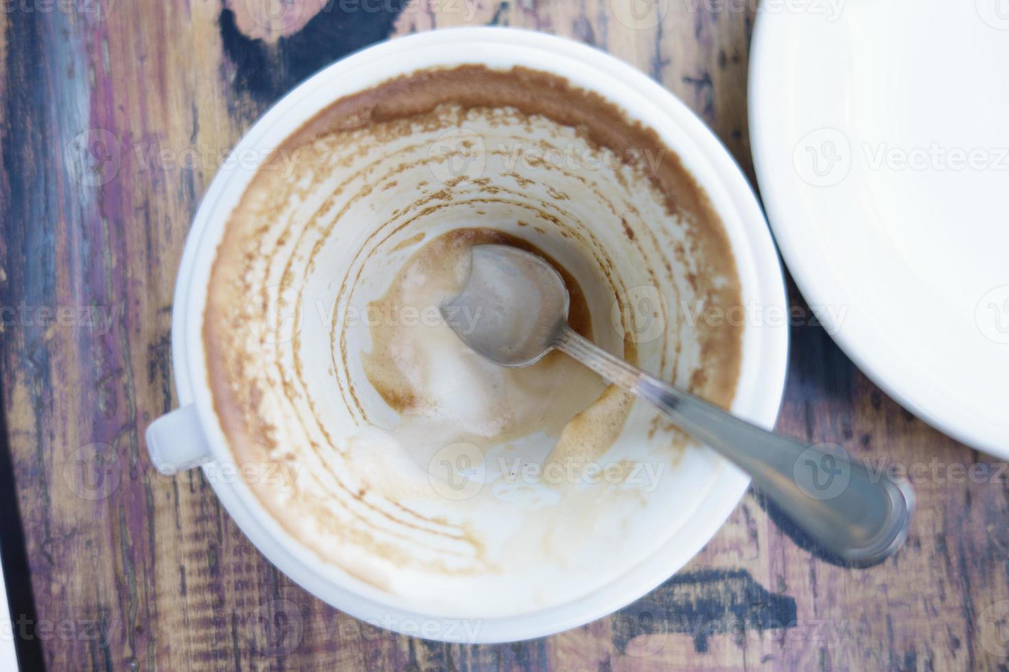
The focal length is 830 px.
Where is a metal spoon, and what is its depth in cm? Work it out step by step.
Pixel: (772, 463)
Endpoints: (469, 281), (901, 539)
Size in the image = √((901 - 469)² + (539 - 281)²) = 503 px
Actual size ≈ 8.9 cm
Depth = focal length · actual size / size in the image = 830 · 8.9 / 503 = 14.7 cm
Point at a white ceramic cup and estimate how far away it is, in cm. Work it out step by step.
Pixel: (701, 467)
Endpoints: (217, 492), (742, 180)
Size in the image = √((742 - 217)² + (492 - 180)²) = 611 px
Actual size ≈ 11.2 cm
Depth = focal length · actual size / size in the image = 830 · 11.2 / 611 = 15.2 cm
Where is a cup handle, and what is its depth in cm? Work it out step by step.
Pixel: (178, 441)
Endpoints: (167, 474), (190, 404)
Size in the image = √((190 - 167)² + (474 - 404)²) = 74 px
Actual size ≈ 1.4 cm
Depth = focal length · actual size / size in the image = 830 · 1.4 / 74 = 15.7 cm
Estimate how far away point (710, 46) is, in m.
0.207
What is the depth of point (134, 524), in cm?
21.3
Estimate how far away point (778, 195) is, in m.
0.191
